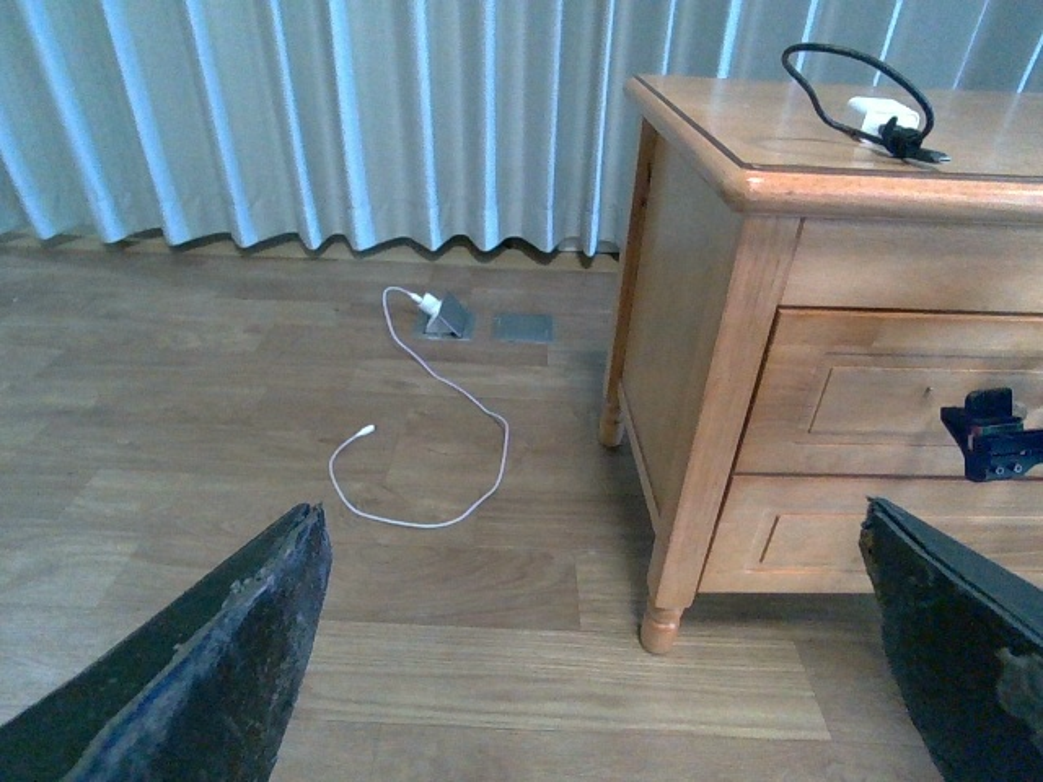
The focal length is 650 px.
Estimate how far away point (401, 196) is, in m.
1.563
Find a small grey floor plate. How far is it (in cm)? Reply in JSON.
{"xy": [512, 326], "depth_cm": 133.5}
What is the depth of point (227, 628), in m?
0.073
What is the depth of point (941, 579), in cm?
8.1
